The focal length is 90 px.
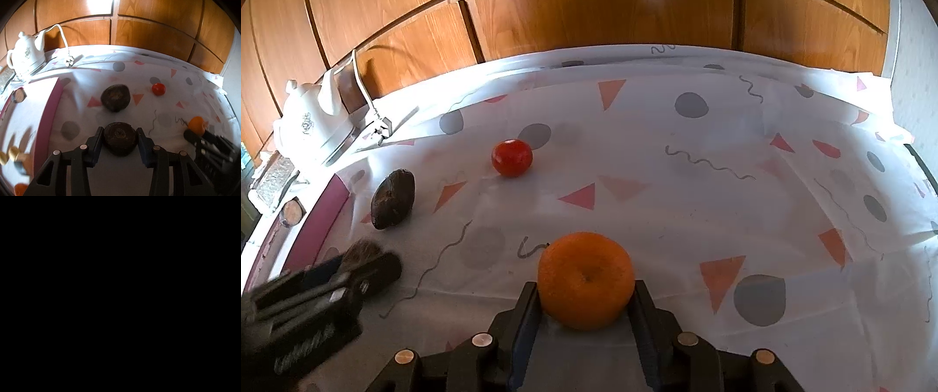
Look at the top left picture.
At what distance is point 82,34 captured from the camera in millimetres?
269

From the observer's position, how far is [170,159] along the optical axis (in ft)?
0.204

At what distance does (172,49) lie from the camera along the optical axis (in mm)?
309

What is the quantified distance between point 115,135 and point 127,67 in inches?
6.99

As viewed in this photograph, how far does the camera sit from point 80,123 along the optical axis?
124 millimetres

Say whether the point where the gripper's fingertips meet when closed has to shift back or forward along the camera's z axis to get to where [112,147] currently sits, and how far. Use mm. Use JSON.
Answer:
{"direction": "back", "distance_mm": 39}

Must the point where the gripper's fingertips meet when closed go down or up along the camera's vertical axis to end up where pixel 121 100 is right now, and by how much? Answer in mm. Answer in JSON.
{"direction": "up", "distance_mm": 41}

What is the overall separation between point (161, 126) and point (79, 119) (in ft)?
0.431

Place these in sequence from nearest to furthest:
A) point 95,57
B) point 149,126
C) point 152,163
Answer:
point 152,163 < point 149,126 < point 95,57

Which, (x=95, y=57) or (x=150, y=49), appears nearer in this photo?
(x=95, y=57)

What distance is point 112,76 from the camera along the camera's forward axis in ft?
0.681

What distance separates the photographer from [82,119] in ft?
0.423

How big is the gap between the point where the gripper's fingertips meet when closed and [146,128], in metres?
0.042

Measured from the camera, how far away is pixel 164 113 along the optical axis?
0.519ft

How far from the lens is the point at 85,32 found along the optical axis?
0.263 meters

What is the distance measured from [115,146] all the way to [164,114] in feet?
0.373

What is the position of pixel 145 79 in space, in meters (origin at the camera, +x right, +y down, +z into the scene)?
(0.063, -0.065, 0.217)

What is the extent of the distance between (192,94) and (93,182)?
11.89 inches

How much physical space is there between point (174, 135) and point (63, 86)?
0.232 m

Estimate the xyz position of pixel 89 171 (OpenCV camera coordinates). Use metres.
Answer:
(-0.036, 0.079, 0.084)

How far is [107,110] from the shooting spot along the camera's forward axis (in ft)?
0.478

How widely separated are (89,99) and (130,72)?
0.410ft

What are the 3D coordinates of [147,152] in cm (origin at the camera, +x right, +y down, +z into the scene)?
(2.5, 4.2, 7.2)

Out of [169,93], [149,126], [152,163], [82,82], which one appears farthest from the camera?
[169,93]

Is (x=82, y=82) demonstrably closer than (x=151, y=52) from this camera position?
Yes

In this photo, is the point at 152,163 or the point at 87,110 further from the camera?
the point at 87,110

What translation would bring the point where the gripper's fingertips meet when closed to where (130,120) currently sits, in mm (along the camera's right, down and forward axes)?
(16, -11, 11)
